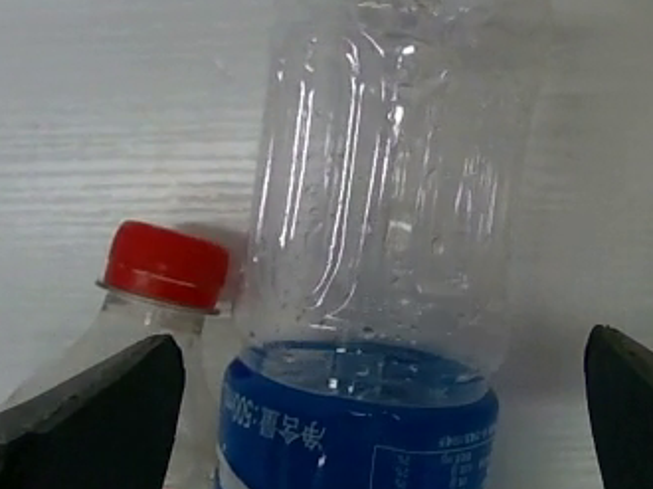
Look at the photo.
If the white-capped plastic bottle @ 359,404 were pulled directly toward the red cap @ 157,264, would it move to the left or right in the image? Answer: Left
Between the red cap @ 157,264 and the image centre, which has the larger pixel x-coordinate, the centre or the object? Answer: The centre
